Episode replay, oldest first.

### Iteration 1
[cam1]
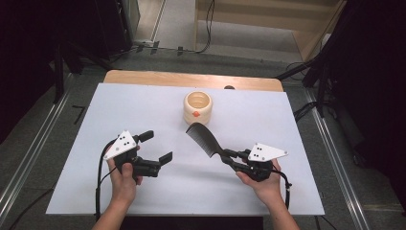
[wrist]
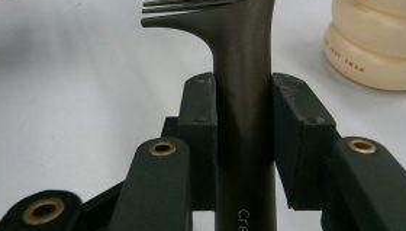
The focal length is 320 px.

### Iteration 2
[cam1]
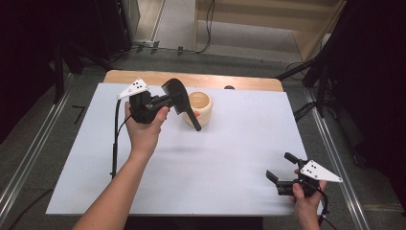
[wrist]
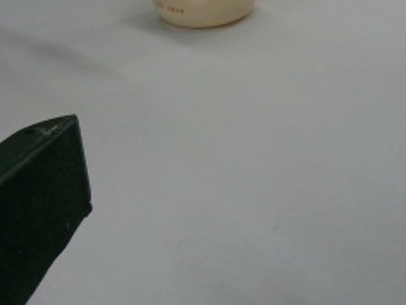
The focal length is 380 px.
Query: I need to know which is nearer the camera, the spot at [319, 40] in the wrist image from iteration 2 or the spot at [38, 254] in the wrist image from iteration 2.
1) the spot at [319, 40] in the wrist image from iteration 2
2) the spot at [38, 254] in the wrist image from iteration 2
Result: 2
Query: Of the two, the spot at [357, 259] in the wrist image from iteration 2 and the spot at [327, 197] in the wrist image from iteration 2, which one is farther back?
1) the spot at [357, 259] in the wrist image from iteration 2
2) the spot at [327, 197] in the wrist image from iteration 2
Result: 2
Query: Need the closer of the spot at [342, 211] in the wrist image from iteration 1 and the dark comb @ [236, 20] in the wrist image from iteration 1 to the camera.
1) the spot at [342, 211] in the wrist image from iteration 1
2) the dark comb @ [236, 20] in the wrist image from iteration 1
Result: 1
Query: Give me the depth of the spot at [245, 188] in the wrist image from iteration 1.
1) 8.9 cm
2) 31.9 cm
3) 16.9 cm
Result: 1
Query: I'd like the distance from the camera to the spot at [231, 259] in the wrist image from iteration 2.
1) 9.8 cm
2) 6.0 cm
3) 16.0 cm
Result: 3
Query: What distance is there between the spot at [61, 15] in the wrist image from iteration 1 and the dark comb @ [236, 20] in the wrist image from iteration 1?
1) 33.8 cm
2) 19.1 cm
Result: 1
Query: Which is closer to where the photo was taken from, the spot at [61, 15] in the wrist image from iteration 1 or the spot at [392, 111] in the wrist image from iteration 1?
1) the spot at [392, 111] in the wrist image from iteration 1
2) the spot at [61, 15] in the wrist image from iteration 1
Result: 1
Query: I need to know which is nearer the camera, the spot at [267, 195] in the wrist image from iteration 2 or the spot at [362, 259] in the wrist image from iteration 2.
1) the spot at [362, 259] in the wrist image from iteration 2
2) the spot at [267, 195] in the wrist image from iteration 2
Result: 1
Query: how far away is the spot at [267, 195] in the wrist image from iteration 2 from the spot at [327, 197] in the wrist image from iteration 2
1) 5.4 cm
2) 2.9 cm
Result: 2
